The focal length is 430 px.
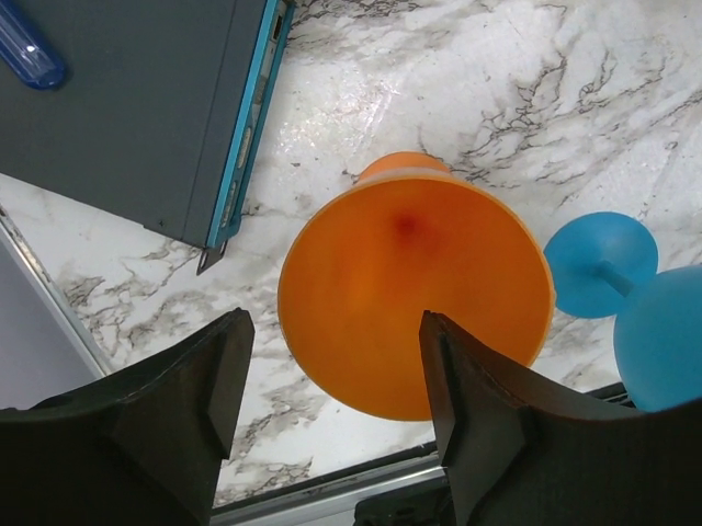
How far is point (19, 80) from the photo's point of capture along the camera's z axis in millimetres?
244

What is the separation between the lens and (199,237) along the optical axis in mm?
263

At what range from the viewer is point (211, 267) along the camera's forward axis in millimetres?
317

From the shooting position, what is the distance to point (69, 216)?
1.035 ft

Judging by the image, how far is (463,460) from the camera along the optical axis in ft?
0.315

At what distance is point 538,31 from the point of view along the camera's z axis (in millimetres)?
248

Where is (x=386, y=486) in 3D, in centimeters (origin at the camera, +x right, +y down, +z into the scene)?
(2.7, 18.4, 36.2)

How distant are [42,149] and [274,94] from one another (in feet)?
0.473

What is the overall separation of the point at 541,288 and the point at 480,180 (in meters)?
0.164

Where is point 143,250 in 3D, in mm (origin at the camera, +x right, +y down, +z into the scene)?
(-157, -13, 318)

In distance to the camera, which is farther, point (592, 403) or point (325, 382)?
point (325, 382)

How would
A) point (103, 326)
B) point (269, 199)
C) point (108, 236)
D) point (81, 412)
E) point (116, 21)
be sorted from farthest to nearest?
point (103, 326) > point (108, 236) > point (269, 199) > point (116, 21) > point (81, 412)

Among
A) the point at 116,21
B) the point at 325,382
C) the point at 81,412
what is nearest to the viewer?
the point at 81,412

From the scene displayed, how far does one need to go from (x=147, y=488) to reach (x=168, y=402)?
0.050 ft

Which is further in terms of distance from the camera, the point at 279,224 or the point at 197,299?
the point at 197,299

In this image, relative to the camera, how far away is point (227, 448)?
12.2cm

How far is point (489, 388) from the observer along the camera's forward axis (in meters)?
0.081

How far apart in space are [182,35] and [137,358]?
248mm

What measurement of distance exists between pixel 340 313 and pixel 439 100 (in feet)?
0.548

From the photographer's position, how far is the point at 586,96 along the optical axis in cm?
25.6

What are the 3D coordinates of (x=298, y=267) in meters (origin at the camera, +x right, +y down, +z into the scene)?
(-0.018, 0.000, 0.139)

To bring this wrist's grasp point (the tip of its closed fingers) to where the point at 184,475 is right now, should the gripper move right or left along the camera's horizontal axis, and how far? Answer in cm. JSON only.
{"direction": "left", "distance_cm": 3.0}

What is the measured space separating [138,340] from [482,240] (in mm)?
296

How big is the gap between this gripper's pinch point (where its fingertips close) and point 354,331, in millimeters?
20

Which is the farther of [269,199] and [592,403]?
[269,199]

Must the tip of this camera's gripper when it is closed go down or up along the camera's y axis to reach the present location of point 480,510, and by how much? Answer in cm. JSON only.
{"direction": "down", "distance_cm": 2.8}

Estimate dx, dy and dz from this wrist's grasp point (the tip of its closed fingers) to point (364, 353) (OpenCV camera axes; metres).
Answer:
(0.010, 0.013, 0.012)
